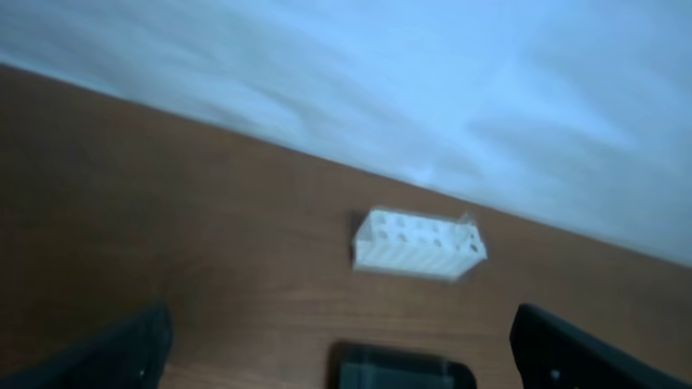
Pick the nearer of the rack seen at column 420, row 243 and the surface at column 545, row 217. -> the rack seen at column 420, row 243
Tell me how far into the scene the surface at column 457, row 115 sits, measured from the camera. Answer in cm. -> ~55.9 cm
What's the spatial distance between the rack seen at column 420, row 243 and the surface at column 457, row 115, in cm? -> ~21.8 cm
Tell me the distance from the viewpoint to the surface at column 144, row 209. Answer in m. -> ~0.500 m
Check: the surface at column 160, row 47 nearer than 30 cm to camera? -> no
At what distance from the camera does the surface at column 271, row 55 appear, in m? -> ~0.512 m
